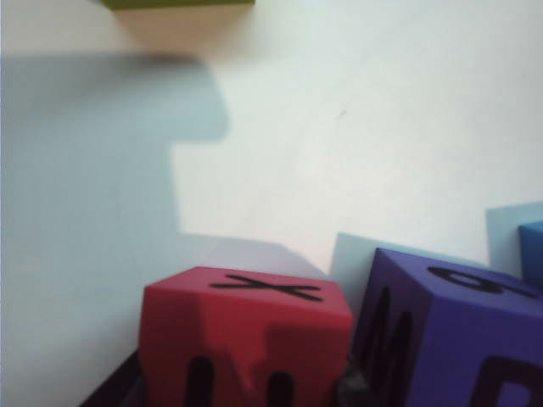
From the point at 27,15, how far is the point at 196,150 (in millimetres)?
72

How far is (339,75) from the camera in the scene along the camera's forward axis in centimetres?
13.4

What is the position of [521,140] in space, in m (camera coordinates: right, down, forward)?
(0.086, -0.023, 0.138)

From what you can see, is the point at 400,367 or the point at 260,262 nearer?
the point at 400,367

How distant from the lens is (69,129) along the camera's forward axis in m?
0.135

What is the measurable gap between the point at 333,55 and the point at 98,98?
3.24 inches

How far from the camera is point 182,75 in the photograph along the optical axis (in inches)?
5.24

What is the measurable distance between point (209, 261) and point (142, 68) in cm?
7.1

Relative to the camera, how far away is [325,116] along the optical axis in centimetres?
13.6

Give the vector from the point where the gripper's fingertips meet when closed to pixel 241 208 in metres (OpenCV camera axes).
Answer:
(-0.004, -0.037, 0.044)

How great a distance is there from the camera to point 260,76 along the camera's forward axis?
134mm

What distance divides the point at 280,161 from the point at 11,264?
0.342ft

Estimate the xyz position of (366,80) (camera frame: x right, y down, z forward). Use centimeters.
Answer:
(3.1, -4.3, 13.4)

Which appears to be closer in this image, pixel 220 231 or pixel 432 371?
pixel 432 371

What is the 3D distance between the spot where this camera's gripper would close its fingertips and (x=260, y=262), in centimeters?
5.0

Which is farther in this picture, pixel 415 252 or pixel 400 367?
pixel 415 252

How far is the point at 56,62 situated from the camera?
132 millimetres

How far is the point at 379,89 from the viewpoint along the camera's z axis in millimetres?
135

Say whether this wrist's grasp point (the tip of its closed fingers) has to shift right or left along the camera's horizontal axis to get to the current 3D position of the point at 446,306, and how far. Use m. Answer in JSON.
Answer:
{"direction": "right", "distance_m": 0.049}

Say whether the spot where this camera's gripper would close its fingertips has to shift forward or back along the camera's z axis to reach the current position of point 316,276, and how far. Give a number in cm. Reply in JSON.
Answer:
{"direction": "forward", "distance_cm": 4.8}

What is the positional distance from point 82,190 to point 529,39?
0.165 metres

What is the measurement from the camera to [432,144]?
13.8 cm

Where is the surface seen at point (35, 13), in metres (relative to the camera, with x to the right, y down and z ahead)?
(-0.082, -0.065, 0.130)

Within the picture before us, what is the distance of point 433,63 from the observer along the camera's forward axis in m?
0.134

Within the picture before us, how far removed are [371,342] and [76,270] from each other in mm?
107
